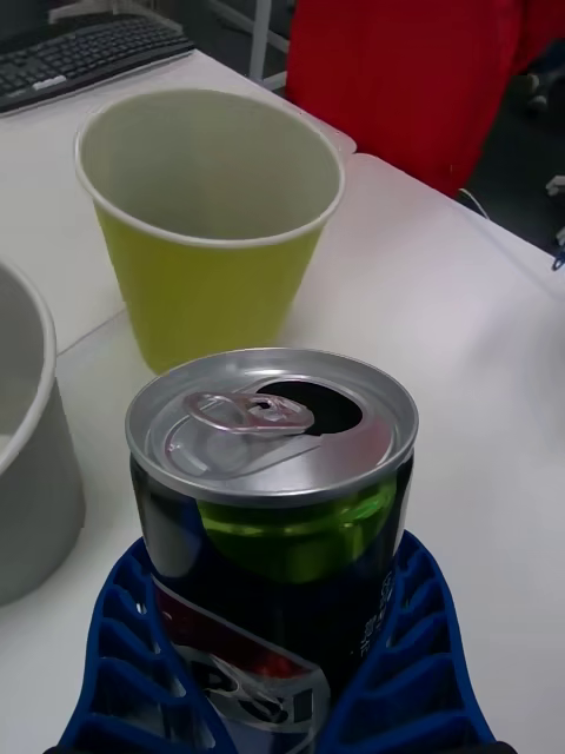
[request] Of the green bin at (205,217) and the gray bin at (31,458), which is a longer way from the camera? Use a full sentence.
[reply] Depth comparison of the green bin at (205,217) and the gray bin at (31,458): the farther is the green bin.
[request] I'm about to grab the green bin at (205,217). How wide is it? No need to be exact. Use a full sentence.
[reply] Width-wise, the green bin at (205,217) comes in at 20 centimetres.
